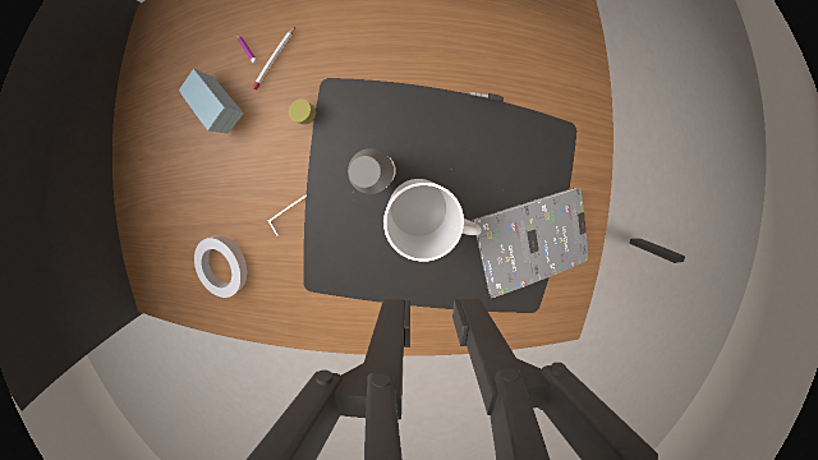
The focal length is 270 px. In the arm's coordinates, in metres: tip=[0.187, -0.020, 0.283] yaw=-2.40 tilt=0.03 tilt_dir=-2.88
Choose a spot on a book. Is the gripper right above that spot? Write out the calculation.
Book: at (532, 240)
Going straight down, the gripper lands at: (411, 208)
Gap right in the image ~ 0.197 m
Gap up in the image ~ -0.049 m
Image right, in the arm's axes = (cos(yaw), sin(yaw)) = (cos(-2.40), sin(-2.40)) = (-0.737, -0.675)
Image up, in the arm's axes = (-sin(yaw), cos(yaw)) = (0.675, -0.737)
Move = gap right * image right + gap up * image up = 0.197 * (-0.737, -0.675) + (-0.049) * (0.675, -0.737) = (-0.178, -0.097) m
Target = tip + move = (0.187, -0.020) + (-0.178, -0.097) = (0.009, -0.117) m
Distance to move = sqrt((-0.178)**2 + (-0.097)**2) = 0.203 m
Lined up (within 0.02 m)? 0.203 >= 0.02, so no
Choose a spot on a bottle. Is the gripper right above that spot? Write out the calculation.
Bottle: at (371, 171)
Going straight down, the gripper lands at: (411, 208)
Gap right in the image ~ -0.043 m
Gap up in the image ~ 0.057 m
Image right, in the arm's axes = (cos(yaw), sin(yaw)) = (cos(-2.40), sin(-2.40)) = (-0.737, -0.675)
Image up, in the arm's axes = (-sin(yaw), cos(yaw)) = (0.675, -0.737)
Move = gap right * image right + gap up * image up = -0.043 * (-0.737, -0.675) + 0.057 * (0.675, -0.737) = (0.070, -0.013) m
Target = tip + move = (0.187, -0.020) + (0.070, -0.013) = (0.257, -0.033) m
Distance to move = sqrt(0.070**2 + (-0.013)**2) = 0.071 m
Lined up (within 0.02 m)? 0.071 >= 0.02, so no
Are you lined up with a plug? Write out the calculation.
Plug: at (488, 96)
Going straight down, the gripper lands at: (411, 208)
Gap right in the image ~ 0.116 m
Gap up in the image ~ 0.176 m
Image right, in the arm's axes = (cos(yaw), sin(yaw)) = (cos(-2.40), sin(-2.40)) = (-0.737, -0.675)
Image up, in the arm's axes = (-sin(yaw), cos(yaw)) = (0.675, -0.737)
Move = gap right * image right + gap up * image up = 0.116 * (-0.737, -0.675) + 0.176 * (0.675, -0.737) = (0.033, -0.208) m
Target = tip + move = (0.187, -0.020) + (0.033, -0.208) = (0.220, -0.228) m
Distance to move = sqrt(0.033**2 + (-0.208)**2) = 0.211 m
Lined up (within 0.02 m)? 0.211 >= 0.02, so no
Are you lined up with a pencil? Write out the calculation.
Pencil: at (272, 59)
Going straight down, the gripper lands at: (411, 208)
Gap right in the image ~ -0.226 m
Gap up in the image ~ 0.253 m
Image right, in the arm's axes = (cos(yaw), sin(yaw)) = (cos(-2.40), sin(-2.40)) = (-0.737, -0.675)
Image up, in the arm's axes = (-sin(yaw), cos(yaw)) = (0.675, -0.737)
Move = gap right * image right + gap up * image up = -0.226 * (-0.737, -0.675) + 0.253 * (0.675, -0.737) = (0.337, -0.034) m
Target = tip + move = (0.187, -0.020) + (0.337, -0.034) = (0.524, -0.054) m
Distance to move = sqrt(0.337**2 + (-0.034)**2) = 0.339 m
Lined up (within 0.02 m)? 0.339 >= 0.02, so no
